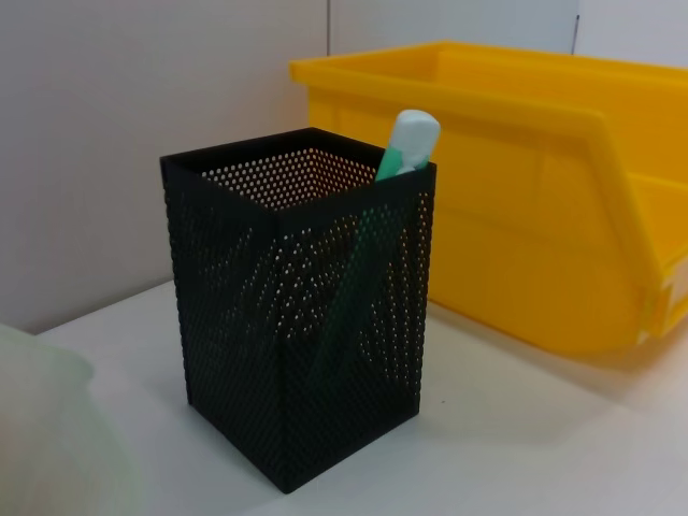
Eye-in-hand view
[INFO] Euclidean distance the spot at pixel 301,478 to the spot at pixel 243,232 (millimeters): 95
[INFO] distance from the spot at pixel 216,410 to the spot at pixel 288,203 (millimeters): 89
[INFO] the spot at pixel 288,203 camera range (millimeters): 276
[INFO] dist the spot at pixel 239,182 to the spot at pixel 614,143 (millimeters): 146
